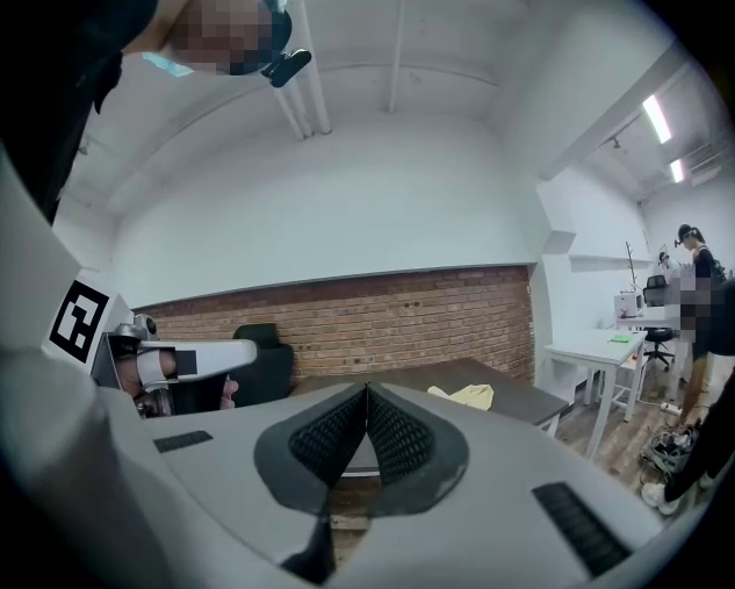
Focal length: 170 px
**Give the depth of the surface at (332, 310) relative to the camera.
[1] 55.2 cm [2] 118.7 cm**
2

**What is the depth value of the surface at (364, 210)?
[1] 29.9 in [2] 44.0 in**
2

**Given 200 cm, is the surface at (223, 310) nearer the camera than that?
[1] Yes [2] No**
1

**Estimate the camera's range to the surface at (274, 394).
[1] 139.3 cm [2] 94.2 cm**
2

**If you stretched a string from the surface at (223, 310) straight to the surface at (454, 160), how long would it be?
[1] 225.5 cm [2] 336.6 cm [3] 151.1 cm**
1

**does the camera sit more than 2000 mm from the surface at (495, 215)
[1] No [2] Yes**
1

